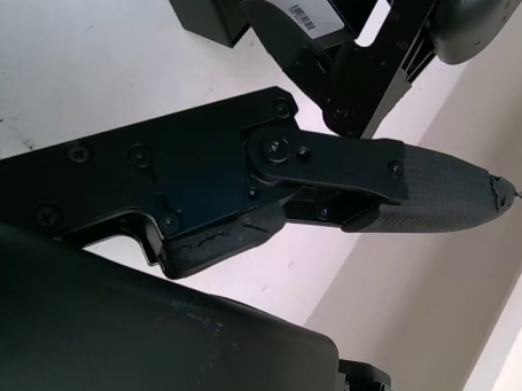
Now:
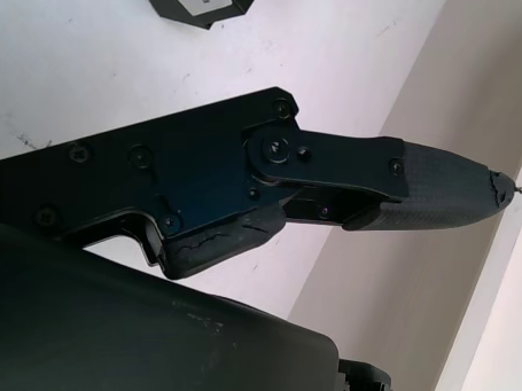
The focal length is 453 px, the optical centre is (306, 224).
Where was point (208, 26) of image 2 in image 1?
[232, 44]
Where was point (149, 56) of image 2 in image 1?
[171, 69]
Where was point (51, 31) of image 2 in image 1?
[68, 37]
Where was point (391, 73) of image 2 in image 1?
[425, 103]
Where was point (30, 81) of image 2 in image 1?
[41, 86]
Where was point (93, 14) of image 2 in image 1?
[115, 22]
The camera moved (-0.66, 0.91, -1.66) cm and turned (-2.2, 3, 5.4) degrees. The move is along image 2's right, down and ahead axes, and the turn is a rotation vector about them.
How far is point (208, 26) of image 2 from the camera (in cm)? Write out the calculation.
Same point in image 1: (232, 44)
Lens distortion: small
Without the rotation = (232, 44) rotated by (2.2, -3, -5.4) degrees = (188, 31)
Disparity in x = 188 - 208 = -20 px
Pixels from centre = 188 - 306 = -118 px
Depth = (focal length × move right - pixels from centre × move ahead) / disparity = (453 × (-0.66) - (-118) × (-1.66)) / (-20) = (-298.98 - 195.88) / (-20) = -494.86 / (-20) = 24.7 cm
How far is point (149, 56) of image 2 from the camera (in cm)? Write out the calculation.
Same point in image 1: (171, 69)
Lens distortion: small
Without the rotation = (171, 69) rotated by (2.2, -3, -5.4) degrees = (127, 61)
Disparity in x = 127 - 149 = -22 px
Pixels from centre = 127 - 306 = -179 px
Depth = (focal length × move right - pixels from centre × move ahead) / disparity = (453 × (-0.66) - (-179) × (-1.66)) / (-22) = (-298.98 - 297.14) / (-22) = -596.12 / (-22) = 27.1 cm
